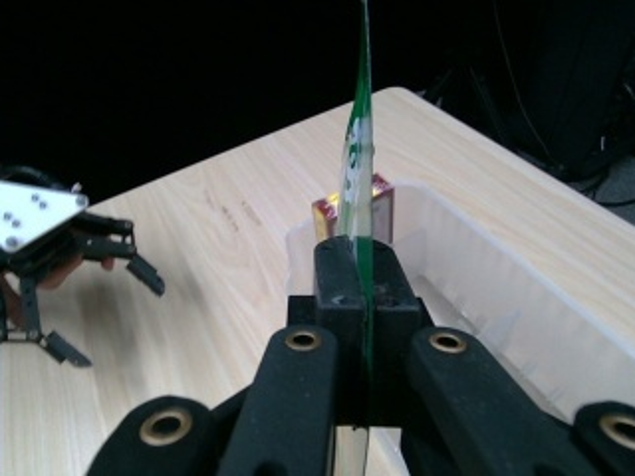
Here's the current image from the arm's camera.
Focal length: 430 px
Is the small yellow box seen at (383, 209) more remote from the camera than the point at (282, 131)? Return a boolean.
False

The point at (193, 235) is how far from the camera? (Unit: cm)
49.7 cm

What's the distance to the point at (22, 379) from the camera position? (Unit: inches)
15.3 in

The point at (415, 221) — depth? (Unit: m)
0.391 m

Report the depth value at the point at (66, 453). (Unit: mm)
338 mm

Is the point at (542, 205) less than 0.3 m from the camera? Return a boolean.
False

